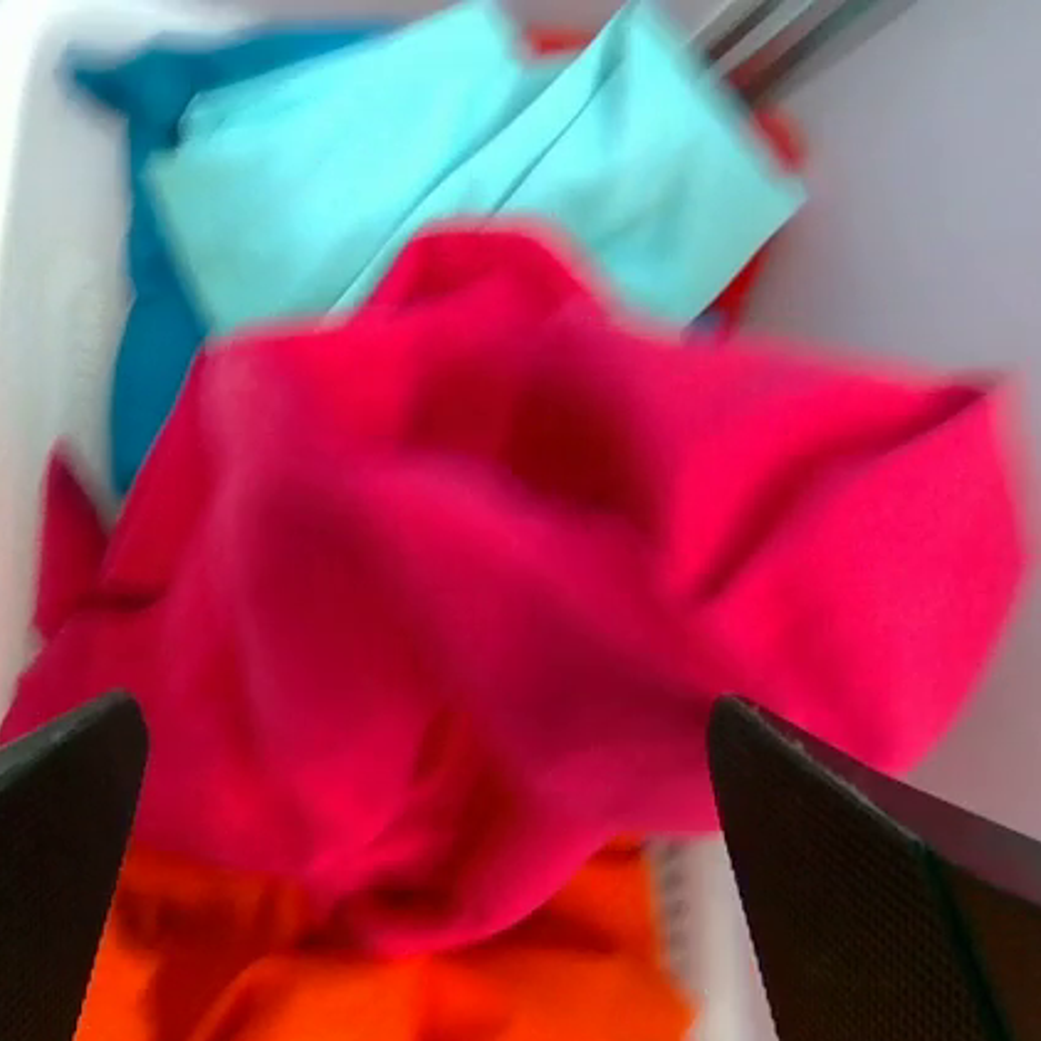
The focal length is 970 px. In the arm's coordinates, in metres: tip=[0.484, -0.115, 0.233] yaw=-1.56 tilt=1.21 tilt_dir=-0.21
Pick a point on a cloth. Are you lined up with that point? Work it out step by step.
Cloth: at (429, 587)
Spot straight below the gripper: (170, 773)
Gap right in the image ~ 0.003 m
Gap up in the image ~ 0.020 m
Image right, in the arm's axes = (cos(yaw), sin(yaw)) = (cos(-1.56), sin(-1.56)) = (0.011, -1.000)
Image up, in the arm's axes = (-sin(yaw), cos(yaw)) = (1.000, 0.011)
Move = gap right * image right + gap up * image up = 0.003 * (0.011, -1.000) + 0.020 * (1.000, 0.011) = (0.020, -0.003) m
Goal = tip + move = (0.484, -0.115) + (0.020, -0.003) = (0.504, -0.118) m
Distance to move = sqrt(0.020**2 + (-0.003)**2) = 0.02022 m
Lined up (within 0.02 m)? 0.02022 >= 0.02, so no
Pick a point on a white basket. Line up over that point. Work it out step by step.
White basket: at (18, 327)
Spot straight below the gripper: (170, 773)
Gap right in the image ~ -0.053 m
Gap up in the image ~ 0.125 m
Image right, in the arm's axes = (cos(yaw), sin(yaw)) = (cos(-1.56), sin(-1.56)) = (0.011, -1.000)
Image up, in the arm's axes = (-sin(yaw), cos(yaw)) = (1.000, 0.011)
Move = gap right * image right + gap up * image up = -0.053 * (0.011, -1.000) + 0.125 * (1.000, 0.011) = (0.124, 0.054) m
Goal = tip + move = (0.484, -0.115) + (0.124, 0.054) = (0.608, -0.061) m
Distance to move = sqrt(0.124**2 + 0.054**2) = 0.135 m
Lined up before moving (within 0.02 m)? 0.135 >= 0.02, so no
